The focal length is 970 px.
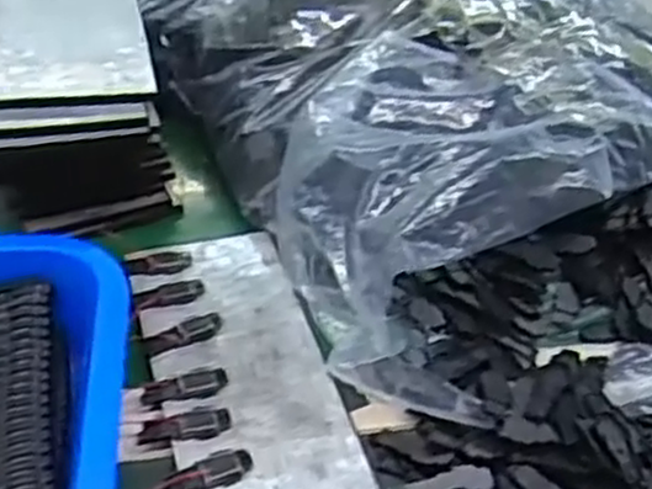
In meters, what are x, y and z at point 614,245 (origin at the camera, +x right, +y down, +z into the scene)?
(0.166, 0.001, 0.547)

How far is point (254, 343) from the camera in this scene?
47.6 centimetres

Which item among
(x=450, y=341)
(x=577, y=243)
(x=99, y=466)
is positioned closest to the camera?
(x=99, y=466)

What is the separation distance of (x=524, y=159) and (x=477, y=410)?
0.120 m

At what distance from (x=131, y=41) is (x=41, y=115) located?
2.74 inches

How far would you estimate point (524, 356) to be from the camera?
1.583 ft

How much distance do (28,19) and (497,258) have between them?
291 mm

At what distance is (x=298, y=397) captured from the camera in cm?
45.6

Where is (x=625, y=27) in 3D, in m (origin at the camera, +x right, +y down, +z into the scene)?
(0.200, -0.145, 0.632)

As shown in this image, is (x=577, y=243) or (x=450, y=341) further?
(x=577, y=243)

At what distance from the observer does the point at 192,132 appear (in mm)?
622

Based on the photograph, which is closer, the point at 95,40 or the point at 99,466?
the point at 99,466

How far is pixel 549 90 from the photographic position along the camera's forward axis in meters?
0.511

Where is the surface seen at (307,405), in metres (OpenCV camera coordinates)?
(-0.008, 0.075, 0.452)

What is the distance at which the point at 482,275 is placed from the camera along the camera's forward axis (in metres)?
0.527

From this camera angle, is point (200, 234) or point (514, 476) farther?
point (200, 234)

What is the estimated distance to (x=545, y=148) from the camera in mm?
454

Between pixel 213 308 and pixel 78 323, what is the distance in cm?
7.4

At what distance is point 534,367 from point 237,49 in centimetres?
27.2

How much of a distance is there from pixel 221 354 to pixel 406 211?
115 millimetres

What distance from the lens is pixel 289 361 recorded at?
47.1 cm

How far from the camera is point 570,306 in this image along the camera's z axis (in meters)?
0.518

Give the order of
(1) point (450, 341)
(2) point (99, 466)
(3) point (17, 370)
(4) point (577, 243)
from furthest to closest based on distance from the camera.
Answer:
(4) point (577, 243)
(1) point (450, 341)
(3) point (17, 370)
(2) point (99, 466)
